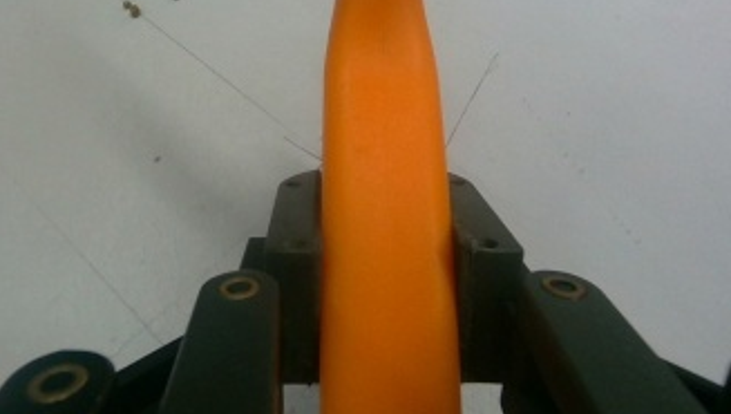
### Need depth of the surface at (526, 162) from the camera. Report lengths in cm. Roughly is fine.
21 centimetres.

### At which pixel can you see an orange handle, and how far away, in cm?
(390, 251), 8 centimetres

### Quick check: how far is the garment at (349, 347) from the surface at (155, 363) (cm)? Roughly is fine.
I don't see any garment in this image.

